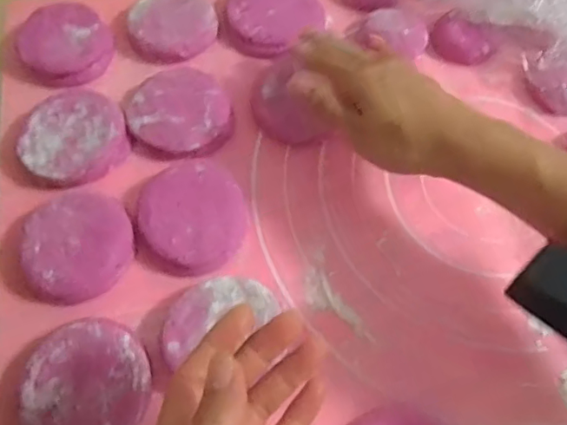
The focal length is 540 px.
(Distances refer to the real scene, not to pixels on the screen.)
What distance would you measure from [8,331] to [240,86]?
0.788 ft

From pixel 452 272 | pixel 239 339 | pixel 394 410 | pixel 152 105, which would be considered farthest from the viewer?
pixel 152 105

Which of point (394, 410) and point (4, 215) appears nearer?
point (394, 410)

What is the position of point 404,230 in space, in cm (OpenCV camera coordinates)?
(8.4, 1.2, 37.5)

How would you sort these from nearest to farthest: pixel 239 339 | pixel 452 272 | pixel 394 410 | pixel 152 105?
pixel 239 339, pixel 394 410, pixel 452 272, pixel 152 105

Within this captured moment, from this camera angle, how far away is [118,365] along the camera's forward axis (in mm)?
313

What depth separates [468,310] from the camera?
0.346 m

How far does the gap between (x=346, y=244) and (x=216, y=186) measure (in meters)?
0.098

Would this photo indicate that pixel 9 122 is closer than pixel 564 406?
No

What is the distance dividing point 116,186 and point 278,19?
192 millimetres

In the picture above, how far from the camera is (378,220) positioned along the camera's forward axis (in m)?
0.379

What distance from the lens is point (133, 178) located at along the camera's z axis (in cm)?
38.9

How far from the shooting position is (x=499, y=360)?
1.085ft

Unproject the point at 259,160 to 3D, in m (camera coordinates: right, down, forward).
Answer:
(-0.018, -0.038, 0.398)

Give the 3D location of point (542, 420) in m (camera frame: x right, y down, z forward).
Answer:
(0.153, 0.123, 0.318)

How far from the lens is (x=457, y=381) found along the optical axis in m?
0.327

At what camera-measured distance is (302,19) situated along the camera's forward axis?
1.457 ft

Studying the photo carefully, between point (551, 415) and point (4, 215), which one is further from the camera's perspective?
point (4, 215)

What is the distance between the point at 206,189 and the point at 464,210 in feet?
0.596

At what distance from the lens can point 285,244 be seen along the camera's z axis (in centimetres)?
37.1

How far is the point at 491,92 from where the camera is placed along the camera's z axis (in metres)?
0.432

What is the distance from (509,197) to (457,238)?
83mm
